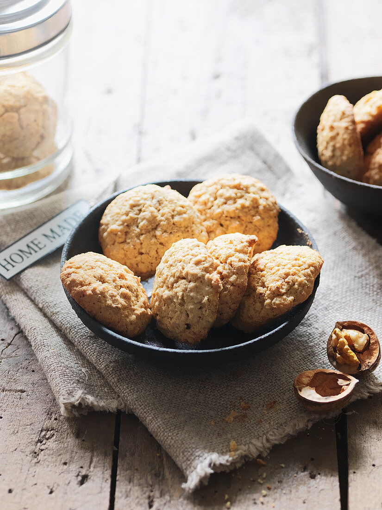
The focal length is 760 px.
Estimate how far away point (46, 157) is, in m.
0.636
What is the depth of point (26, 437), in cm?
48.1
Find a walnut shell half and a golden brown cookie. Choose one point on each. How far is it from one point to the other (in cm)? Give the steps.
Walnut shell half: at (324, 389), depth: about 48.0 cm
Golden brown cookie: at (147, 227), depth: about 51.8 cm
Difference in the image plane: about 15.5 cm
Depth difference = 51.8 - 48.0 = 3.8 cm
Straight-line distance = sqrt(difference in the image plane^2 + depth difference^2) = sqrt(15.5^2 + 3.8^2) = 16.0 cm
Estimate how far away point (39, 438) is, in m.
0.480
